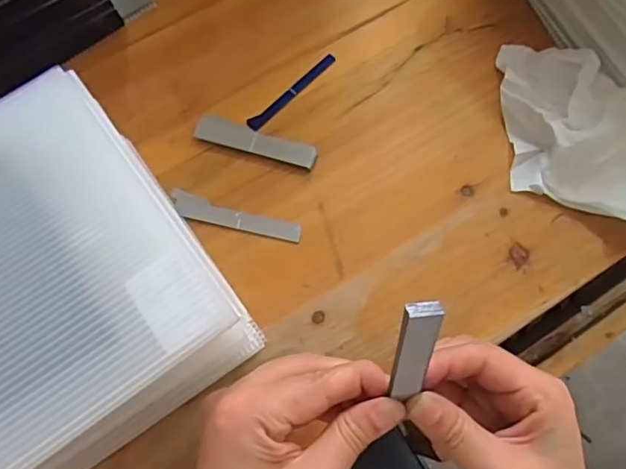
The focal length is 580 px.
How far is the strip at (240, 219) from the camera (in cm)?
36.7
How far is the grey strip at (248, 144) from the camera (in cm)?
38.2
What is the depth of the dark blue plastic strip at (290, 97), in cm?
40.5
